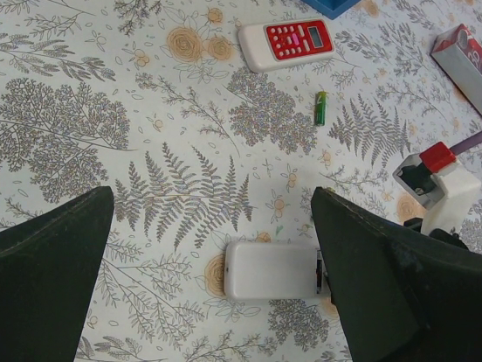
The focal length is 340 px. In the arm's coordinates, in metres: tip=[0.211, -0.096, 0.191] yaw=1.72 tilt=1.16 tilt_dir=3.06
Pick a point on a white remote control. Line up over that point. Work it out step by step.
White remote control: at (271, 46)
Spot straight below the gripper: (122, 215)
Offset right in the picture ≈ 0.150 m
Offset up in the picture ≈ 0.191 m
Picture right, in the arm's axes = (cos(yaw), sin(yaw)) = (cos(1.72), sin(1.72)) = (-0.149, 0.989)
Picture up, in the arm's axes = (-sin(yaw), cos(yaw)) = (-0.989, -0.149)
Move = offset right × picture right + offset up × picture up = 0.150 × (-0.149, 0.989) + 0.191 × (-0.989, -0.149) = (-0.211, 0.120) m
New position = tip + move = (0.211, -0.096) + (-0.211, 0.120) = (0.000, 0.024) m
Length of the move = √((-0.211)² + 0.120²) = 0.243 m
Lined up before the move (within 0.02 m)? 0.243 ≥ 0.02, so no
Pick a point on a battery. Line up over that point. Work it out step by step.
Battery: at (322, 95)
Spot straight below the gripper: (122, 215)
Offset right in the picture ≈ 0.230 m
Offset up in the picture ≈ 0.150 m
Picture right, in the arm's axes = (cos(yaw), sin(yaw)) = (cos(1.72), sin(1.72)) = (-0.149, 0.989)
Picture up, in the arm's axes = (-sin(yaw), cos(yaw)) = (-0.989, -0.149)
Move = offset right × picture right + offset up × picture up = 0.230 × (-0.149, 0.989) + 0.150 × (-0.989, -0.149) = (-0.183, 0.205) m
New position = tip + move = (0.211, -0.096) + (-0.183, 0.205) = (0.028, 0.109) m
Length of the move = √((-0.183)² + 0.205²) = 0.275 m
Lined up before the move (within 0.02 m)? 0.275 ≥ 0.02, so no
